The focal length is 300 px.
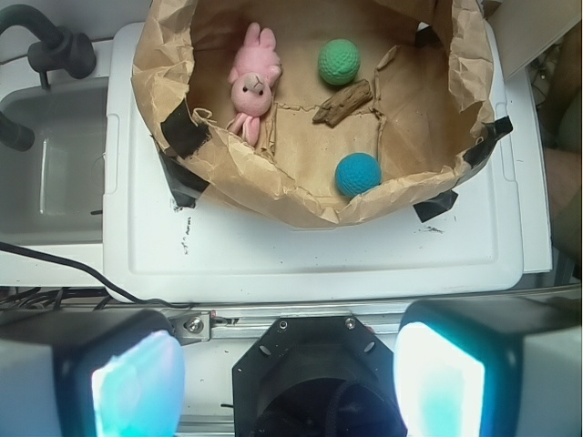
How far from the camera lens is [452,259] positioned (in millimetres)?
279

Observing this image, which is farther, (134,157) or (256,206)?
(134,157)

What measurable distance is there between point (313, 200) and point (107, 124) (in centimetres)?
25.6

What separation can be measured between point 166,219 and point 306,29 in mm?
238

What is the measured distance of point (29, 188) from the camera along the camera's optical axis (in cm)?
32.7

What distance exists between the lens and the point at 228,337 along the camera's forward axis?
281mm

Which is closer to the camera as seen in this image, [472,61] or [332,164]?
[472,61]

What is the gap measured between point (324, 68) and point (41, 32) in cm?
28.1

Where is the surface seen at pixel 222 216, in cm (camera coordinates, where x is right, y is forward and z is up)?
(-5.3, 29.2, 0.7)

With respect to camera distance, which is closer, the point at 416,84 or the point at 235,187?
the point at 235,187

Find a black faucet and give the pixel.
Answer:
(46, 46)

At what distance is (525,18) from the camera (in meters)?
0.242

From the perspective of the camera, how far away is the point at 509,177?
28.3 cm

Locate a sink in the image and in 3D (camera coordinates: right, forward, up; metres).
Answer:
(46,164), at (-0.269, 0.332, 0.068)

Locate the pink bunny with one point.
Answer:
(252, 82)

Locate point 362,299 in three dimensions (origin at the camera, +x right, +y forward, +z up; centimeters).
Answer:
(8.0, 28.2, -7.2)

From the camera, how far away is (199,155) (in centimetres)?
18.4

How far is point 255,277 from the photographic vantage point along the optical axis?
0.285 m

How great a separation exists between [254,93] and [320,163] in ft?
0.294

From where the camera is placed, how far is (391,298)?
0.281m
